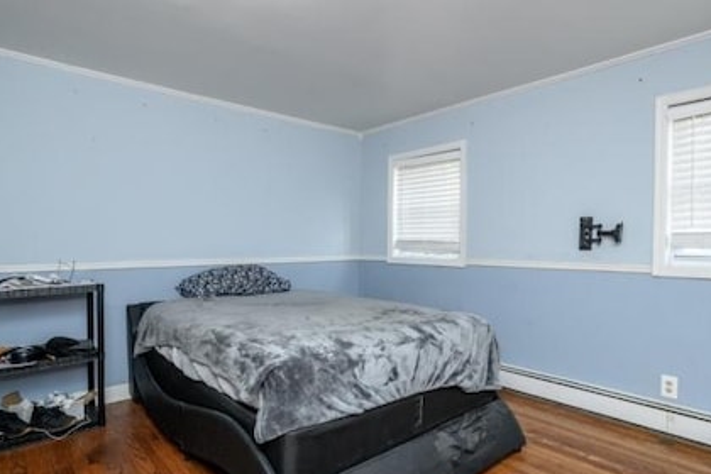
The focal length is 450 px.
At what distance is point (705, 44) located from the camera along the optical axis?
247cm

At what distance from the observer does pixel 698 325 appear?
8.07 feet

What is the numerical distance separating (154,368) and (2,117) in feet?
5.96

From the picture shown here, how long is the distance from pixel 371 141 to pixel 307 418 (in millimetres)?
3519

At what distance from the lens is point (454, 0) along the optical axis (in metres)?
2.22

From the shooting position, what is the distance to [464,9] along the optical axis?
7.52 feet

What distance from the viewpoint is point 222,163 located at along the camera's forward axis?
12.6 feet

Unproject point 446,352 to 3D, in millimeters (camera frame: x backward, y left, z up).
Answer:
(-2170, -453, -573)

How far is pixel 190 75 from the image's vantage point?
3274 mm

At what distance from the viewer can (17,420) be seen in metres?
2.67

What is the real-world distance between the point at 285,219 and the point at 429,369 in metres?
2.53

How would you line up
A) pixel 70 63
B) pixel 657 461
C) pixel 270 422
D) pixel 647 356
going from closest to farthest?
pixel 270 422 → pixel 657 461 → pixel 647 356 → pixel 70 63

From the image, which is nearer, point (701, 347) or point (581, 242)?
point (701, 347)

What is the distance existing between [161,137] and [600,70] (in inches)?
124

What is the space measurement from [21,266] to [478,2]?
3.12m

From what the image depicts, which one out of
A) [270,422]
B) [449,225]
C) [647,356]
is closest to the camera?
[270,422]

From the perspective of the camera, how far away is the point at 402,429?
195 cm

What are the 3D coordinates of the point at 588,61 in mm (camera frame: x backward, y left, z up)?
(-2890, -1526, 1137)

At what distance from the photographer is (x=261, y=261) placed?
408 cm

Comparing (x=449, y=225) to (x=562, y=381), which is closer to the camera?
(x=562, y=381)

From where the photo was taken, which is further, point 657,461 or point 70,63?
point 70,63

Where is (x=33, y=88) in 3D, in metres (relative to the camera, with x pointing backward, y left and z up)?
(-3.04, 2.05, 0.94)

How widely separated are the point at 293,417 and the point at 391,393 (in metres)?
0.47
